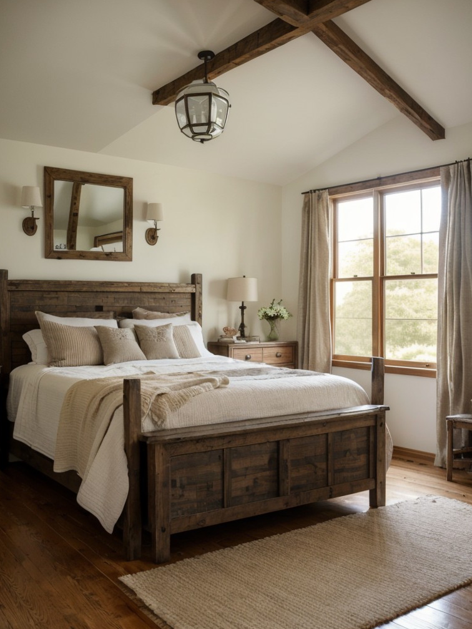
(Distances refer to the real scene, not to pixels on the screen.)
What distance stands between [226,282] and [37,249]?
1.91m

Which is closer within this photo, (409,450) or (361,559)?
(361,559)

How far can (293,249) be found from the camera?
624 cm

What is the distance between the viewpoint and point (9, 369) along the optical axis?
460cm

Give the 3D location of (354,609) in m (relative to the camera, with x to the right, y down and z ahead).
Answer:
(0.47, 1.17, 2.35)

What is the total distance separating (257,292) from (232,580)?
3.76 metres

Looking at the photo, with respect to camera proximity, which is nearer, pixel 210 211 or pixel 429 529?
pixel 429 529

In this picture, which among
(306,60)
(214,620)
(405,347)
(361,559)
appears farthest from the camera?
(405,347)

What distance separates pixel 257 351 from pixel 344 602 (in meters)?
3.32

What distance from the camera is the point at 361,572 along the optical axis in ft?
8.80

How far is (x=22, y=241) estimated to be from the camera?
4.70 meters

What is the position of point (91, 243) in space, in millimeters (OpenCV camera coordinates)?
(-1231, -604, 5027)

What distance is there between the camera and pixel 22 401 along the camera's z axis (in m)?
4.07

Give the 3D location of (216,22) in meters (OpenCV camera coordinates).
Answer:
(-0.13, -1.86, 3.76)

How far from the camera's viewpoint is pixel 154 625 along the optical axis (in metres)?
2.24

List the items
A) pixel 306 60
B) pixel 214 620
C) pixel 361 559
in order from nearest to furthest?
pixel 214 620 < pixel 361 559 < pixel 306 60

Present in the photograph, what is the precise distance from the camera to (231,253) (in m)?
5.99

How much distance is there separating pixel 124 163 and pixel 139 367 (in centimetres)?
205

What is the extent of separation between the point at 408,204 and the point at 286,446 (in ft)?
9.53

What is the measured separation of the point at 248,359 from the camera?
5529mm

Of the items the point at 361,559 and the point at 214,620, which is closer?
the point at 214,620

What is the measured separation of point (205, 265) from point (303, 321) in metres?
1.13

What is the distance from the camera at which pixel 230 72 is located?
444cm
